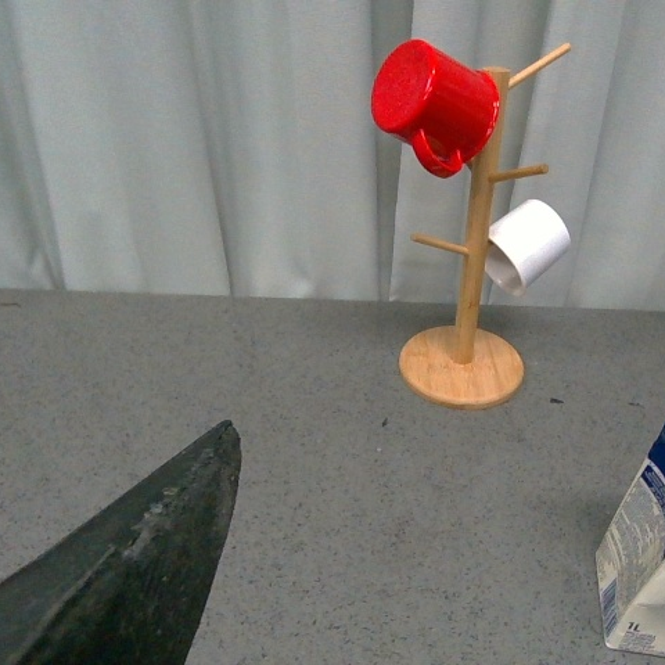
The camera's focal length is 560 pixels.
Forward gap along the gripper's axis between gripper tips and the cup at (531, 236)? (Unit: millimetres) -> Approximately 407 mm
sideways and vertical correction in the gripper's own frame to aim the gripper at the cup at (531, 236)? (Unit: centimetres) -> 9.7 cm right / 10.3 cm down
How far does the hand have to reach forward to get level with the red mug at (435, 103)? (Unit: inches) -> Approximately 13.0 in
